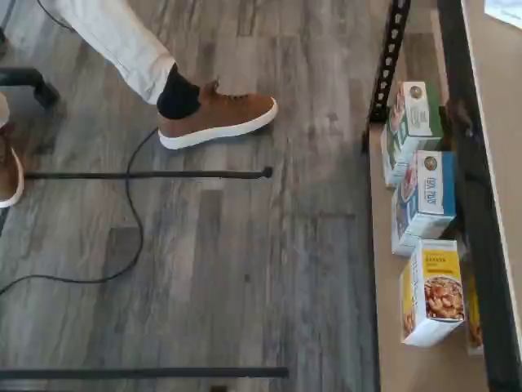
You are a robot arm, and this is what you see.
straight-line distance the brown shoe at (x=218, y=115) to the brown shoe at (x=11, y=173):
0.502m
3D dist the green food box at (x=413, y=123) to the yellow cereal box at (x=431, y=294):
0.323m
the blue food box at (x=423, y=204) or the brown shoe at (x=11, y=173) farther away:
the brown shoe
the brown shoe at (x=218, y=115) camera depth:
1.147m
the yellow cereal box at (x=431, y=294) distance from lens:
0.744m
